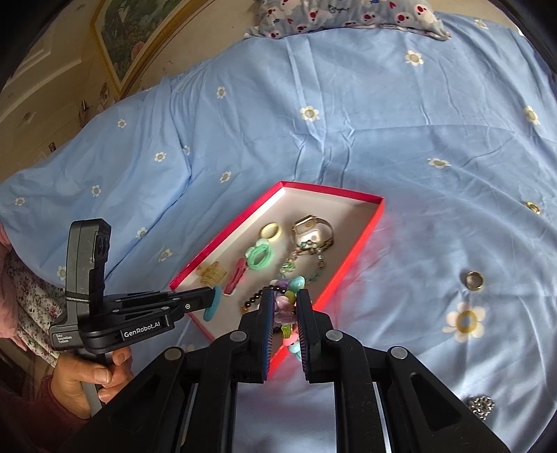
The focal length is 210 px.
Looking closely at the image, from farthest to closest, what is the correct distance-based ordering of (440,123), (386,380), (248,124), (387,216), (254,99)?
(248,124), (254,99), (440,123), (387,216), (386,380)

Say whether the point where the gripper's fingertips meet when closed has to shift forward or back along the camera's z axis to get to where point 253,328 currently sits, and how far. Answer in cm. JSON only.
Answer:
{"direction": "back", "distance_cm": 4.6}

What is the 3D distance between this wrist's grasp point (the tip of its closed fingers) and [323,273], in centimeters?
13.7

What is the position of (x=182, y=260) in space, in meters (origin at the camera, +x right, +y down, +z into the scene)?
(-0.219, 0.046, 0.429)

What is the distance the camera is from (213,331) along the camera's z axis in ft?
0.81

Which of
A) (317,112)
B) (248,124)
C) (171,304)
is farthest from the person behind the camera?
(248,124)

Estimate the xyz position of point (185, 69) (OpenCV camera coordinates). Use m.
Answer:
(-0.491, -0.855, 0.742)

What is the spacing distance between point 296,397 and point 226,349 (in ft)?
0.47

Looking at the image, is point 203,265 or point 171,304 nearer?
point 171,304

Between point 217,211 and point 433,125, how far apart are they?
0.56m

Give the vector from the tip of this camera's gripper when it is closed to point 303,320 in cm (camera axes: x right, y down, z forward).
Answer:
(0.8, -0.2, -4.3)

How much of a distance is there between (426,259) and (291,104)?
0.48 metres

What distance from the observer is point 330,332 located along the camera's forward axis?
0.244ft

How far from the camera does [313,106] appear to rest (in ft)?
1.51

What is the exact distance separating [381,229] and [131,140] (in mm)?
957

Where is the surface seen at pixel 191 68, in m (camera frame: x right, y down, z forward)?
(-0.443, -0.824, 0.715)

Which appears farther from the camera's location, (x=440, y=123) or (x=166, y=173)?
(x=166, y=173)

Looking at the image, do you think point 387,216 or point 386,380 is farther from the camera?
point 387,216

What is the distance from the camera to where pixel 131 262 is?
0.53 metres

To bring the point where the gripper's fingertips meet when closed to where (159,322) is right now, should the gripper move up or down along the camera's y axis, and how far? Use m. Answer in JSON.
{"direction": "down", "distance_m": 0.032}

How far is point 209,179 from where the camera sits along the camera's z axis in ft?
2.27

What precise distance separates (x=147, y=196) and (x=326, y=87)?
0.68 metres

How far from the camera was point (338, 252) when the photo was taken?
27.4 cm

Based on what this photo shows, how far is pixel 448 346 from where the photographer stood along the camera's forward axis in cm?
13.1

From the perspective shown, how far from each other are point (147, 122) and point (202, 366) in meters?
1.01

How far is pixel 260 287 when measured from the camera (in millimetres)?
277

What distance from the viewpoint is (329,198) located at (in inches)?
14.15
